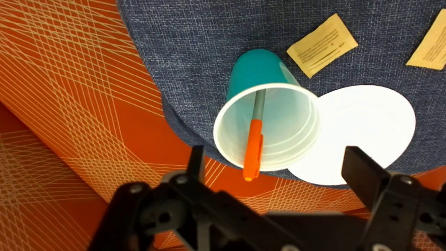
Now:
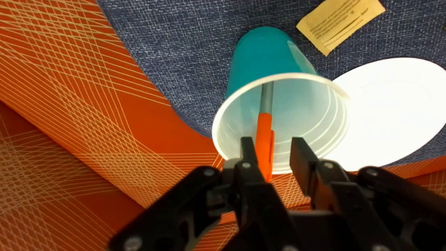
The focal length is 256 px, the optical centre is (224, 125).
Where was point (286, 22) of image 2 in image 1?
[279, 47]
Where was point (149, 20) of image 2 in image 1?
[164, 34]
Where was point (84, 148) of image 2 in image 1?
[73, 152]
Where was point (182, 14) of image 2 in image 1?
[192, 32]
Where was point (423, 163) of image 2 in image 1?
hidden
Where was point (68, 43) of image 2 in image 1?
[74, 49]
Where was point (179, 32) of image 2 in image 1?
[188, 46]
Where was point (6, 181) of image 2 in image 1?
out of view
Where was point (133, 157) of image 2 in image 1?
[121, 165]
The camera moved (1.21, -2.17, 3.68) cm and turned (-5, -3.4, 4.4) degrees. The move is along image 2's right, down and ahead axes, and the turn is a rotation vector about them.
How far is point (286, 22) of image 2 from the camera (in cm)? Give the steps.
Match in image 1: (279, 47)
Lens distortion: small
Corrected for the turn = (279, 47) rotated by (5, 3.4, -4.4) degrees = (290, 16)
Shift in y = 16 - 22 = -6 px, too small to triangulate
Depth by eye: about 24.7 cm
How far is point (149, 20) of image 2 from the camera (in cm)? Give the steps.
Match in image 1: (164, 34)
Lens distortion: small
Corrected for the turn = (164, 34) rotated by (5, 3.4, -4.4) degrees = (170, 14)
Shift in x = 170 - 149 = 21 px
Pixels from centre = 170 - 224 = -54 px
Depth = (focal length * move right - pixels from centre * move ahead) / shift = (256 * 1.21 - (-54) * 3.68) / 21 = (309.76 - (-198.72)) / 21 = 508.48 / 21 = 24.2 cm
